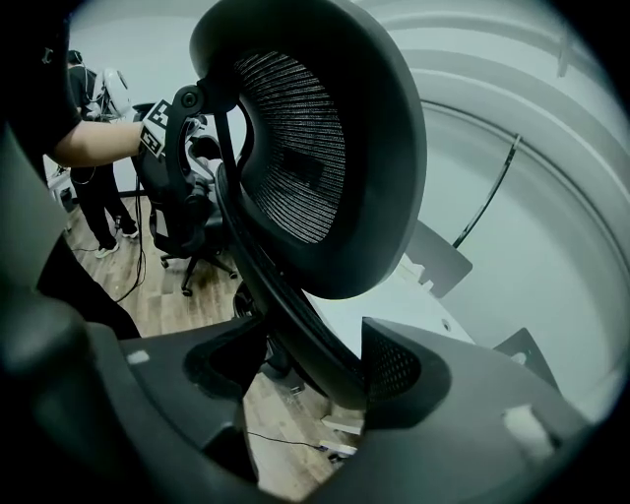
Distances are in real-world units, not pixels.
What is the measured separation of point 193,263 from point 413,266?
148.3 cm

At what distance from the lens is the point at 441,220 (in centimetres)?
77.7

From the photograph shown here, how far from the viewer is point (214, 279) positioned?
1.092 m

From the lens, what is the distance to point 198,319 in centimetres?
81.3

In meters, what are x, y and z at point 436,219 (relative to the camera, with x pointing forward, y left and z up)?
(0.801, -0.785, 0.194)

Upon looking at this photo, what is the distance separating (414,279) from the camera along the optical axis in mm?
648

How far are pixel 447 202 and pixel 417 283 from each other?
565mm

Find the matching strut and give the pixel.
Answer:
(266, 265)

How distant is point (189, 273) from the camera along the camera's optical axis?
924 mm

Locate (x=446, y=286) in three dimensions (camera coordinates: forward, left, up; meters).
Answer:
(0.542, -0.600, -0.175)

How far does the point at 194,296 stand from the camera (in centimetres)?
91.1

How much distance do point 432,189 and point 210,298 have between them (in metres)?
1.752

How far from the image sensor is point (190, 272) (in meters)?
0.935

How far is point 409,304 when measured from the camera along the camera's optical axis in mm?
538
